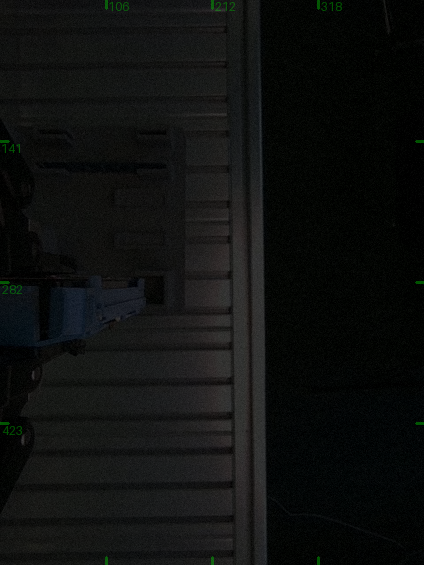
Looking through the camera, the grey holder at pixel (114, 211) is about 380 mm away.
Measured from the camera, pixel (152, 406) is 393 mm away.
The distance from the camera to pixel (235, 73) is 389 mm.
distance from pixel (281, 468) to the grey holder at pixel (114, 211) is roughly 1174 mm
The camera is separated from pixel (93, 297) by 142 mm.
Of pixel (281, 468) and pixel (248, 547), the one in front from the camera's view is pixel (248, 547).
